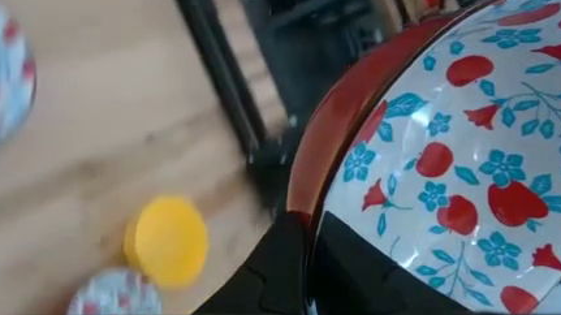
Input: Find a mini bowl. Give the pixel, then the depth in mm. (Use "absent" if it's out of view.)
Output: (x=475, y=145), 157mm
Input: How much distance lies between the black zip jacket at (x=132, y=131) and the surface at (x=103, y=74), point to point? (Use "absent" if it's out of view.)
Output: absent
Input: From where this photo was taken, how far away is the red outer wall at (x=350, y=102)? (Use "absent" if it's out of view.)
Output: 102mm
